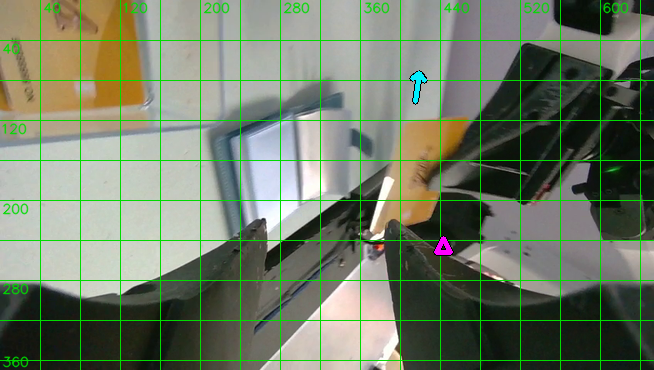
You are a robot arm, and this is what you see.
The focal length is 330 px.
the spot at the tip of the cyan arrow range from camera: 53.9 centimeters
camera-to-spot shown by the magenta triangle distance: 45.1 centimeters
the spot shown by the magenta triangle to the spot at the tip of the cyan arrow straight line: 27.9 centimeters
